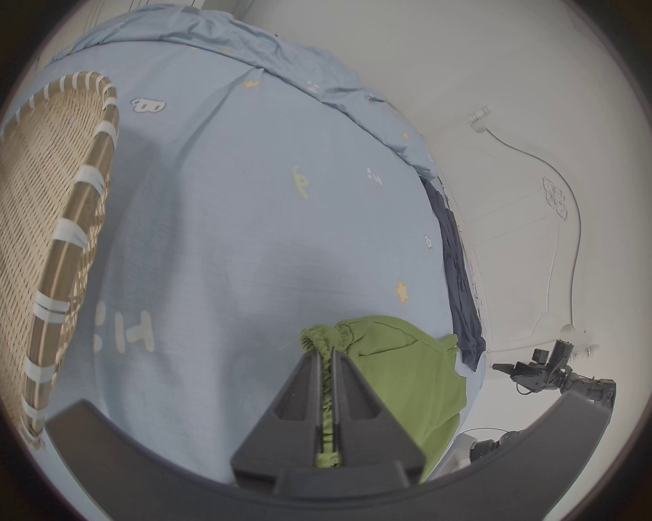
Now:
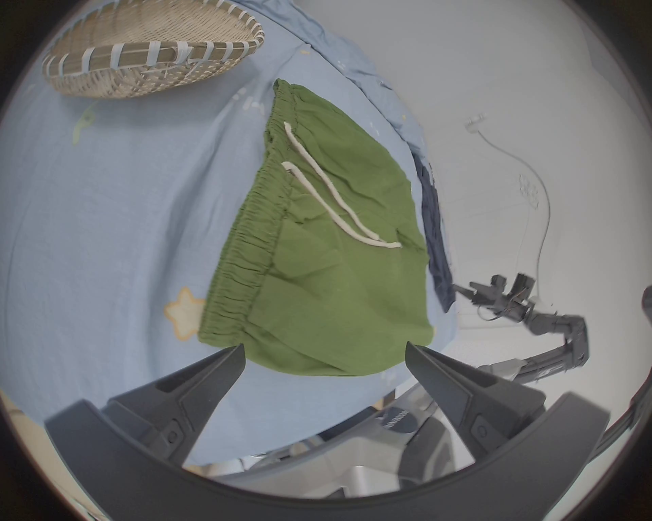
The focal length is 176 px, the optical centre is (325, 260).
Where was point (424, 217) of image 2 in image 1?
[448, 274]
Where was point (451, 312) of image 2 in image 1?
[480, 363]
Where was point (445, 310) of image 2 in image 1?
[474, 368]
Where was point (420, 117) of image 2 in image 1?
[417, 120]
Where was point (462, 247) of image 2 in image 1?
[488, 276]
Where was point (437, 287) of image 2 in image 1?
[466, 357]
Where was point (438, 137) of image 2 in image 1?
[442, 142]
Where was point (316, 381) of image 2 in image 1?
out of view
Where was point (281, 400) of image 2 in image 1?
out of view
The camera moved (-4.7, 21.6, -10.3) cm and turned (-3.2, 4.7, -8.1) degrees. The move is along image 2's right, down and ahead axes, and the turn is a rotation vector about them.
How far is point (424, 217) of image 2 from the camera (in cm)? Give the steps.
In image 1: (448, 274)
Lens distortion: too large to triangulate
Estimated depth ≈ 58.3 cm
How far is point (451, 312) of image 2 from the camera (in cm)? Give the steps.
In image 1: (480, 363)
Lens distortion: too large to triangulate
Estimated depth ≈ 67.6 cm
